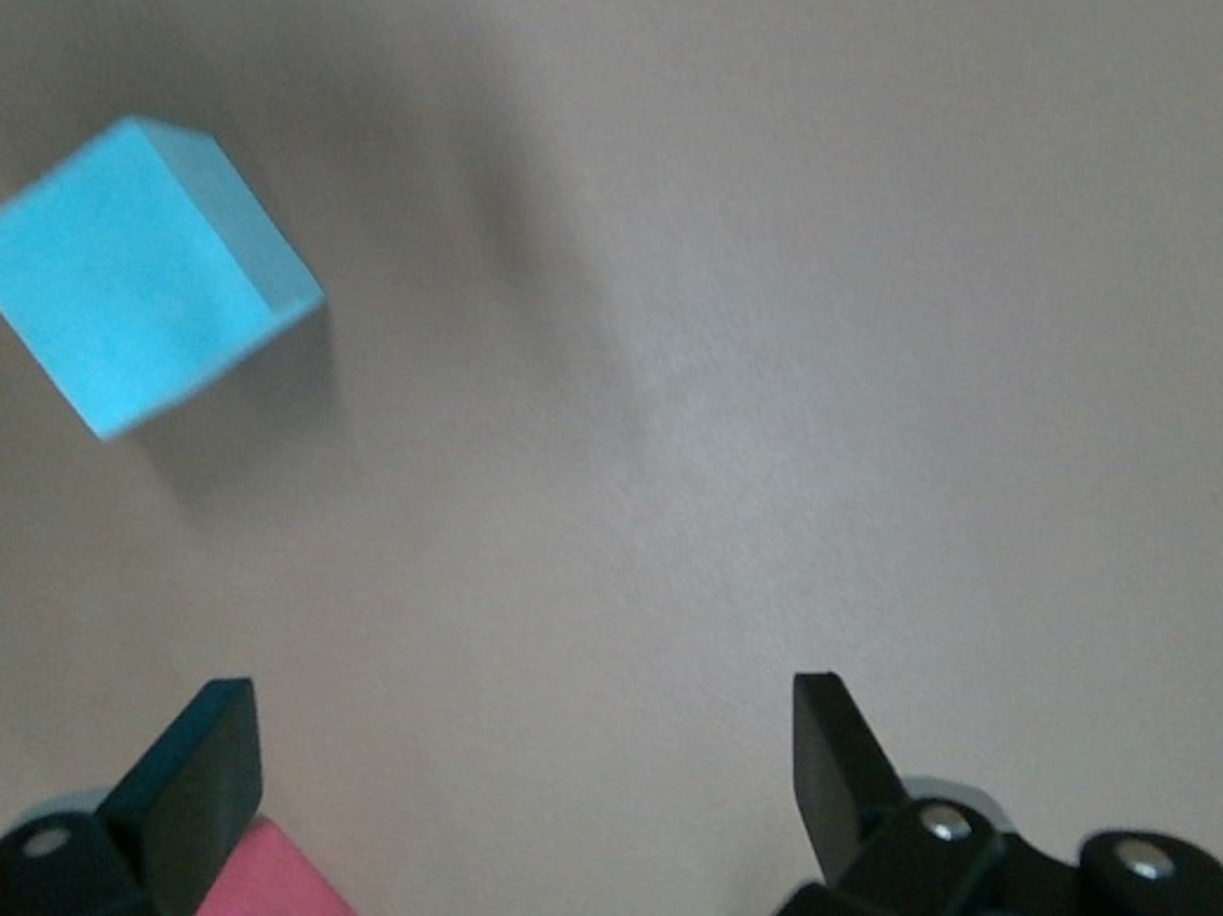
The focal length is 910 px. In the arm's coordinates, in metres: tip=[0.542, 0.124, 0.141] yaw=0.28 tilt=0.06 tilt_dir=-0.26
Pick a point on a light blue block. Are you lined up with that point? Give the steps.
Light blue block: pixel (142, 271)
Spot straight below the gripper: (530, 472)
Offset right in the picture ≈ -0.099 m
Offset up in the picture ≈ 0.072 m
Picture right, in the arm's axes = (cos(yaw), sin(yaw)) = (cos(0.28), sin(0.28)) = (0.961, 0.276)
Picture up, in the arm's axes = (-sin(yaw), cos(yaw)) = (-0.276, 0.961)
Move = offset right · picture right + offset up · picture up = -0.099 · (0.961, 0.276) + 0.072 · (-0.276, 0.961) = (-0.115, 0.042) m
New position = tip + move = (0.542, 0.124) + (-0.115, 0.042) = (0.427, 0.166) m
Distance to move = √((-0.115)² + 0.042²) = 0.122 m
Lined up (within 0.02 m)? 0.122 ≥ 0.02, so no
